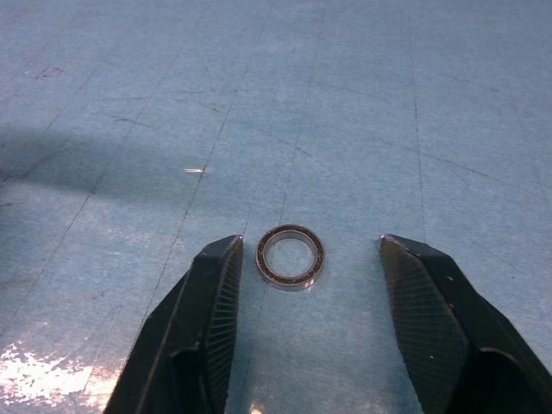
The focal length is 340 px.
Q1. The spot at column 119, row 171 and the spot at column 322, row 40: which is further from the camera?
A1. The spot at column 322, row 40

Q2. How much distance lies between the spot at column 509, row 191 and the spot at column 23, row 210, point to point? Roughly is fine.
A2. 173 mm

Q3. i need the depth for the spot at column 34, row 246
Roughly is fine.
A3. 112 mm

